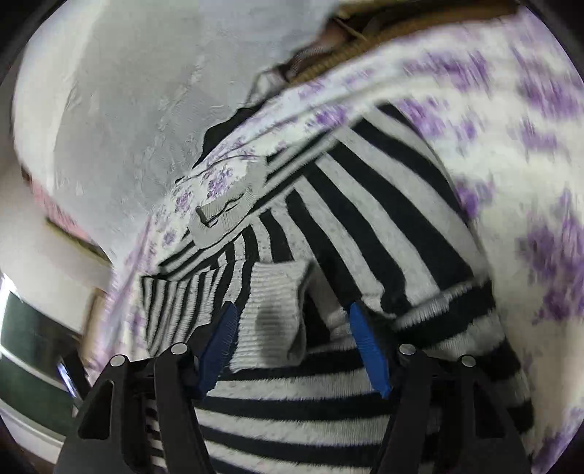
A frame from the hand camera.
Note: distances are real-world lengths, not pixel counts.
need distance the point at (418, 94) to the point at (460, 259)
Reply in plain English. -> Roughly 16.5cm.
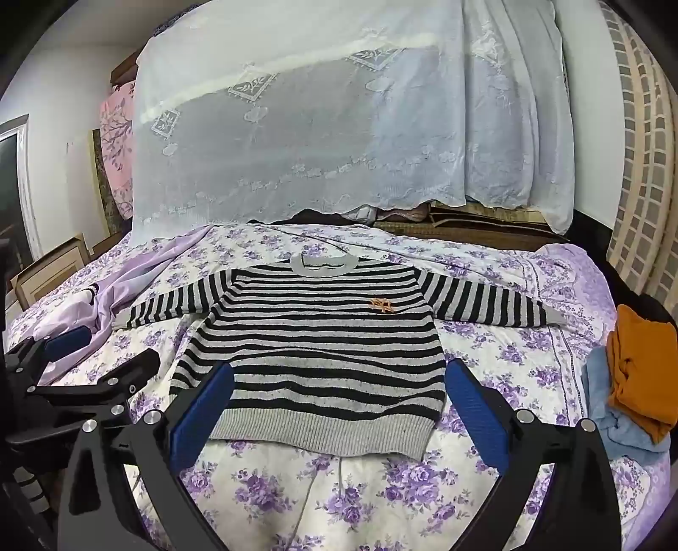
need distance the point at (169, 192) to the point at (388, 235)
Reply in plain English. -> Roughly 97.3cm.
